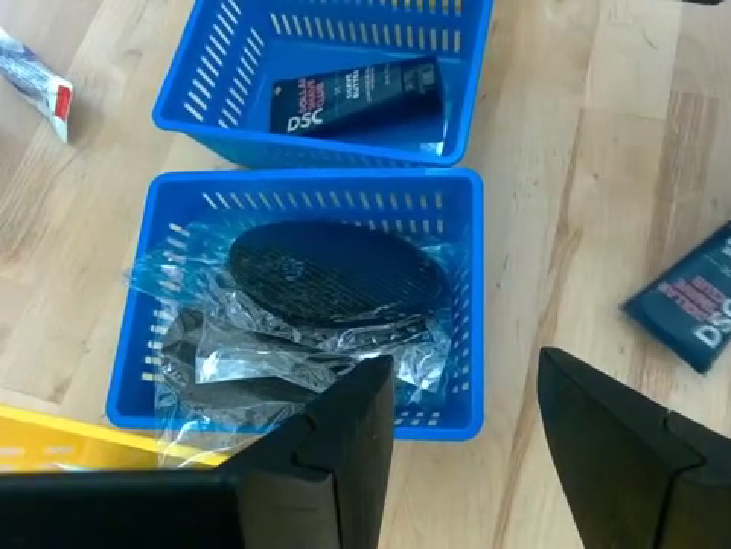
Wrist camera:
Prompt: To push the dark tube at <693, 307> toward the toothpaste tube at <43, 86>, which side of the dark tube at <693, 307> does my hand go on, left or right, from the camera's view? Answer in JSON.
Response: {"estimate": "right"}

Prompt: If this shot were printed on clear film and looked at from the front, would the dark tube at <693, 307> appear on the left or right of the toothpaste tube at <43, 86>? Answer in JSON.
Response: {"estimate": "right"}

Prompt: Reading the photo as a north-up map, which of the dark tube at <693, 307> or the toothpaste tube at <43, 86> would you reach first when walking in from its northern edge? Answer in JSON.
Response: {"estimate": "the toothpaste tube"}

